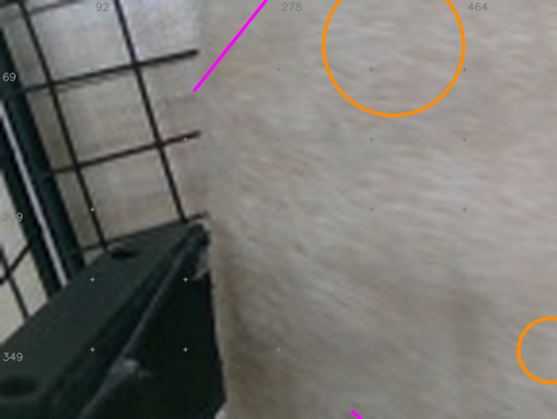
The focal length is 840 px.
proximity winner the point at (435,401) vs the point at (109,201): The point at (435,401).
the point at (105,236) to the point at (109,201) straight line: 6 mm.
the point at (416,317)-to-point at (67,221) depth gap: 71 mm.
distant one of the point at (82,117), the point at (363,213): The point at (82,117).
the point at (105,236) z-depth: 147 mm.
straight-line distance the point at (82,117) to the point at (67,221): 17 mm.
